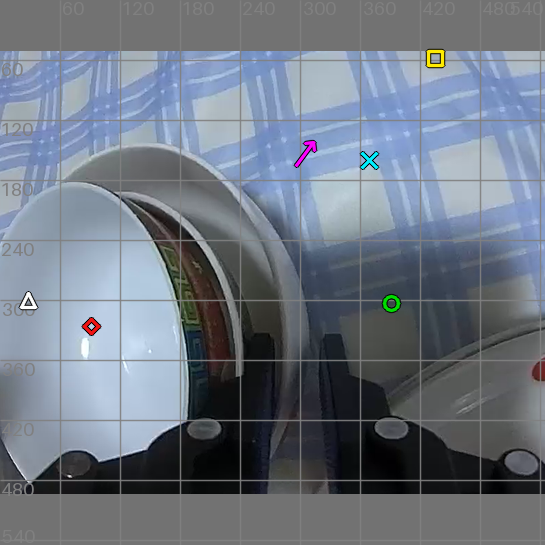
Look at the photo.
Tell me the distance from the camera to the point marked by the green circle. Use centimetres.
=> 15.9
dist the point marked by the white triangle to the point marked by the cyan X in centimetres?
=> 15.1
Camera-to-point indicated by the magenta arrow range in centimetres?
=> 17.2
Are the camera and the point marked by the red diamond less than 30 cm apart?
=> Yes.
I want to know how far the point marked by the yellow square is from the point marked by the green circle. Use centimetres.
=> 10.8
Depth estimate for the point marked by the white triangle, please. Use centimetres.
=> 15.4
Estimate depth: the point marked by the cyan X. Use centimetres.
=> 16.5
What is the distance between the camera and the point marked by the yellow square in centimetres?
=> 15.8
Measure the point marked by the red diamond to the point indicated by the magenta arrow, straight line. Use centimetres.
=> 12.1
